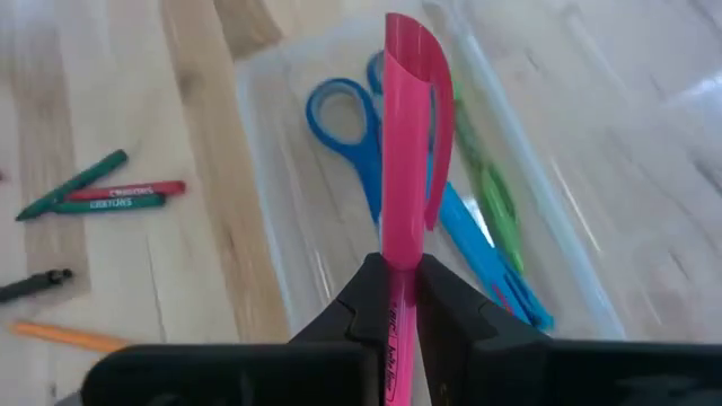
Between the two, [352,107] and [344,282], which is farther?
[352,107]

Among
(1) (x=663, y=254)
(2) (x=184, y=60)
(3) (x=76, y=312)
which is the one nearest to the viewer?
(1) (x=663, y=254)

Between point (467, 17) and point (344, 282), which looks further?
point (467, 17)

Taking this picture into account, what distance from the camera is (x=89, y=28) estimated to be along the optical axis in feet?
0.959

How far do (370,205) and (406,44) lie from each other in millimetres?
125

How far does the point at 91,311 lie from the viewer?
0.736 ft

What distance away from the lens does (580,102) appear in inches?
7.88

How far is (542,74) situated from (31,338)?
349 millimetres

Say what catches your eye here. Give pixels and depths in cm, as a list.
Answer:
- green pen (494, 193): 19.0 cm

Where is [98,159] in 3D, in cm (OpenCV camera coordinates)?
(-18.5, -3.3, 25.5)

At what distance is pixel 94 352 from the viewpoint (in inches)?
8.53

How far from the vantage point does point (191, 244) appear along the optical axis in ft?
0.733

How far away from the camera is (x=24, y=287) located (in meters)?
0.233

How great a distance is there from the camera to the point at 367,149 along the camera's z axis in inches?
8.09

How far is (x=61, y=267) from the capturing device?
23.7 cm

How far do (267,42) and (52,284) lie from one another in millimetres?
212

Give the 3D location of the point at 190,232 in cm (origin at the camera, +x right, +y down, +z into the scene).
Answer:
(-10.6, 1.7, 22.6)

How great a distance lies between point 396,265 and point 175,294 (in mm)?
173
